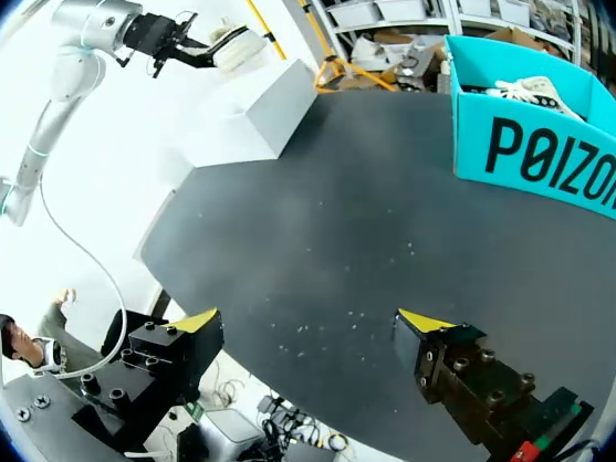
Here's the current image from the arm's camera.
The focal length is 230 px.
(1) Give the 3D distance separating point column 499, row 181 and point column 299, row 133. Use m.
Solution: Approximately 0.460 metres
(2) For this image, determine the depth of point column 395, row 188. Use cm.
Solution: Approximately 35.5 centimetres
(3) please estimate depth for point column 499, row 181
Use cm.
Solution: Approximately 26.5 centimetres
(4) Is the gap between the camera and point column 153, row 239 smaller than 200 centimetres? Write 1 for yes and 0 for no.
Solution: 1
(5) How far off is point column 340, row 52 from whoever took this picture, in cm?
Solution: Approximately 192.7 centimetres
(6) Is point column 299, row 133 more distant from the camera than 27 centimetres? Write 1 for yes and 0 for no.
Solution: 1
